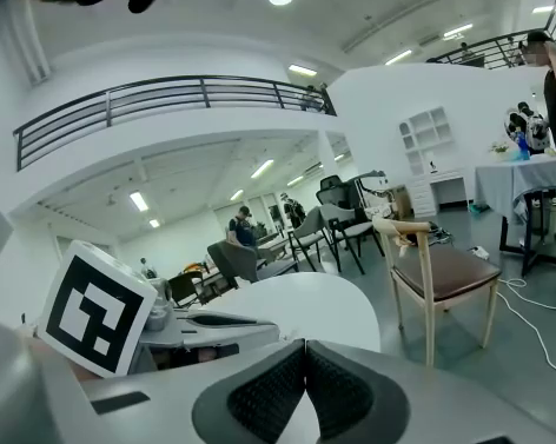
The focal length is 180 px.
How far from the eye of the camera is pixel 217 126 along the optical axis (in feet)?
9.76

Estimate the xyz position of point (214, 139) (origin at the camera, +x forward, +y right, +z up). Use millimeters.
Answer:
(3173, -1174, 1533)

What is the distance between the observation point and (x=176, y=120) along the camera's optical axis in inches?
103.49

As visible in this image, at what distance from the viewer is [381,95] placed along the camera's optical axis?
3487mm

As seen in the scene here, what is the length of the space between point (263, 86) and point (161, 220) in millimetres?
5059

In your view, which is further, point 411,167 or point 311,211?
point 411,167

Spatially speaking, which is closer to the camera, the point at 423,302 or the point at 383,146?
the point at 423,302

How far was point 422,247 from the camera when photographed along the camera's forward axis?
1.434 feet

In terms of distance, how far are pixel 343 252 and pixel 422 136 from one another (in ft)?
10.34

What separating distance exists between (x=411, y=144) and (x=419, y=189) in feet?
3.60

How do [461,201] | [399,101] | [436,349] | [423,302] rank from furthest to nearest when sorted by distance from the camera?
[399,101] > [461,201] > [436,349] > [423,302]

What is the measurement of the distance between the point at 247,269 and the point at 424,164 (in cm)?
417.3

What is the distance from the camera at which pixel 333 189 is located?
292.8 cm

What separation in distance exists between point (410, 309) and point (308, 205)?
22.396ft

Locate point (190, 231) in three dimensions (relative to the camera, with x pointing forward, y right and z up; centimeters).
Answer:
(629.1, -322.3, -28.2)

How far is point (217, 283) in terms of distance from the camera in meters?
2.85

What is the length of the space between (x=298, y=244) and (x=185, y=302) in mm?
1608

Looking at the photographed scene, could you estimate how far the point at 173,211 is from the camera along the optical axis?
5.86m

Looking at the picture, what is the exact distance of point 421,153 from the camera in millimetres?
3087

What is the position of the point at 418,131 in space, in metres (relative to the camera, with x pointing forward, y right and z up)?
(2.991, 2.933, 2.102)

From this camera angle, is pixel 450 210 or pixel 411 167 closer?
pixel 450 210

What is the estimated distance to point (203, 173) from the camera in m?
4.87

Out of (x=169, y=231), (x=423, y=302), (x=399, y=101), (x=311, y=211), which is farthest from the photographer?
(x=169, y=231)
